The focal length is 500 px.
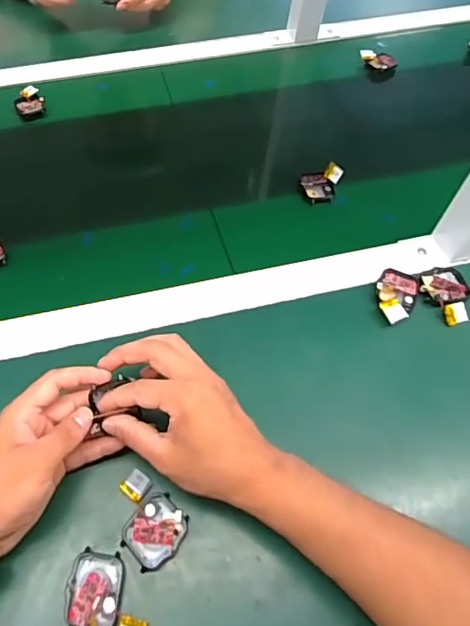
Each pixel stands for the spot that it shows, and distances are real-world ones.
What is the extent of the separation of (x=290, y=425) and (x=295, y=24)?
0.588 m

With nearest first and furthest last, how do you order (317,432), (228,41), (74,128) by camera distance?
(317,432) < (228,41) < (74,128)

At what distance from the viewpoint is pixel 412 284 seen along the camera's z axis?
531 mm

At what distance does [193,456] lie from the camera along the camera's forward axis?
37.3cm

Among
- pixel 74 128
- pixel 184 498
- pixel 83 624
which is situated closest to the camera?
pixel 83 624

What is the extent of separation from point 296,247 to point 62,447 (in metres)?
0.353

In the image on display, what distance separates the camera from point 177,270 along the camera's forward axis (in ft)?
1.713

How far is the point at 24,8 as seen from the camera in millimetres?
751

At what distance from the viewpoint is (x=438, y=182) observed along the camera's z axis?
0.553 meters

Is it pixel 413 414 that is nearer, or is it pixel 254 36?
pixel 413 414

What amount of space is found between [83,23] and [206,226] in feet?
2.341

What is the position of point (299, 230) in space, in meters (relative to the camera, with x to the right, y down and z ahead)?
(0.074, -0.102, 0.606)

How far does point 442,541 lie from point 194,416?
0.589 feet

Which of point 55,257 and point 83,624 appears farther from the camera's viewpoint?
point 55,257

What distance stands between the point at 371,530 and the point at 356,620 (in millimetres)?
79

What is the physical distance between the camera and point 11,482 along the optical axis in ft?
1.170

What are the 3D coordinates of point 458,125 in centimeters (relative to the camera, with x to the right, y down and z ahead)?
(27.2, -23.3, 62.3)

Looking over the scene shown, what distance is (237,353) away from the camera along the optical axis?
1.626 ft

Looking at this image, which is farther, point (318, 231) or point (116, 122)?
point (116, 122)

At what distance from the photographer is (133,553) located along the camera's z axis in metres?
0.409

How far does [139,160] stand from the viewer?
1.117m

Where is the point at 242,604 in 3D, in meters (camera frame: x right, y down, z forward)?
(0.001, 0.199, 0.410)

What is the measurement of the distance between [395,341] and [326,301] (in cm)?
7.1
